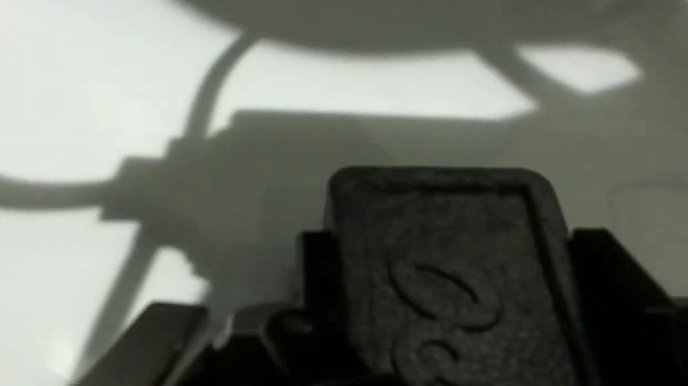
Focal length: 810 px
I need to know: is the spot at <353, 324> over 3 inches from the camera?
yes
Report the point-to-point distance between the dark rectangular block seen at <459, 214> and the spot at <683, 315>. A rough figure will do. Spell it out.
two inches
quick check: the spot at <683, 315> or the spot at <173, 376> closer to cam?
the spot at <173, 376>
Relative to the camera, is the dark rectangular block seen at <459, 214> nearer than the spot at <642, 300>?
no
